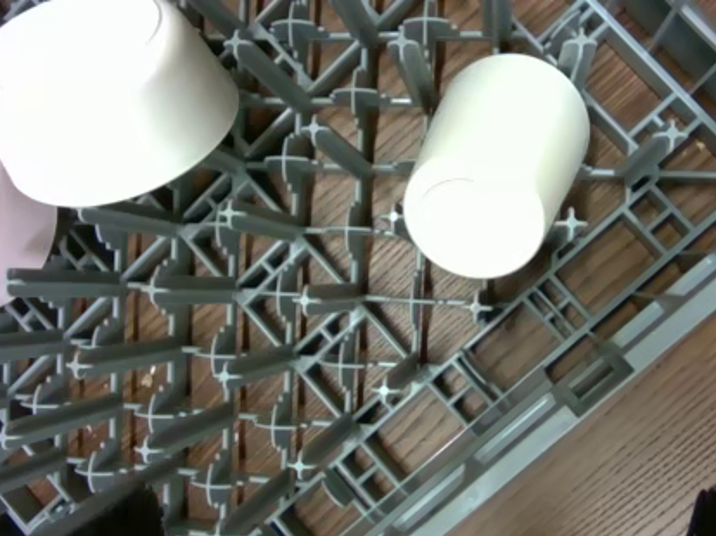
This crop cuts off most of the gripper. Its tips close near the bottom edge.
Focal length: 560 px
Relative to my fingertips, how far to the side is the grey rack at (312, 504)? Tell me briefly.
It comes to 7.2 cm left.

How far is it, along the gripper's heading, from the fingertips to the grey rack? Tell me briefly.
19.0 cm ahead.

